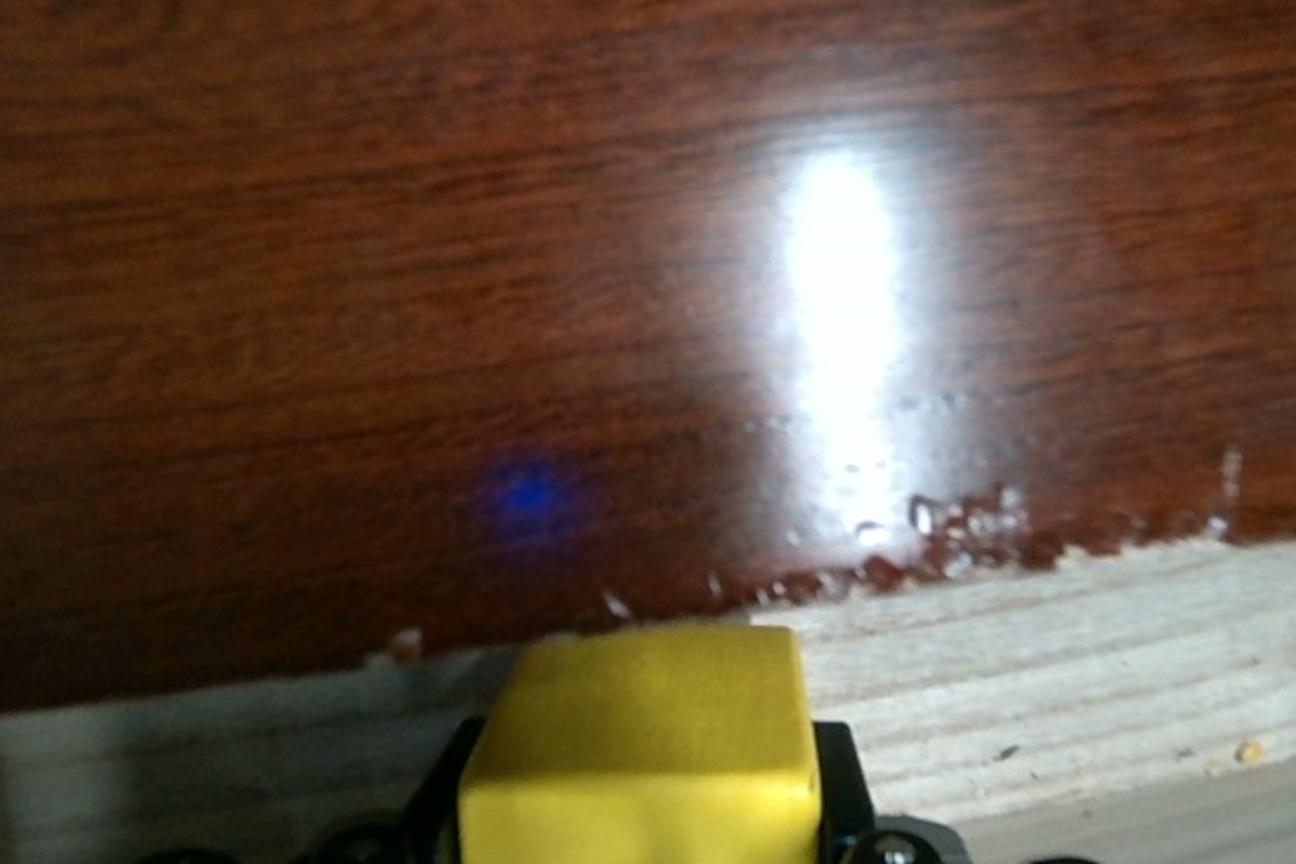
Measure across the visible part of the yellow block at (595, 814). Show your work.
Physical size ≈ 5.0 cm
Edge pixels: (461, 814), (817, 814)
Size in the image = 817 - 461 = 356 px
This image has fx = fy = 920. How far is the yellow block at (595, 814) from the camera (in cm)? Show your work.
Distance from the camera = focal length * physical size / size in the image = 920 * 5.0 / 356 = 12.9 cm
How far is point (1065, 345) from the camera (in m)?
0.096
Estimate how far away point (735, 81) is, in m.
0.090
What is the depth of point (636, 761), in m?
0.132
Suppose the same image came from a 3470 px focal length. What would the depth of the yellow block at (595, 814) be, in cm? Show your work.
Distance from the camera = focal length * physical size / size in the image = 3470 * 5.0 / 356 = 48.7 cm
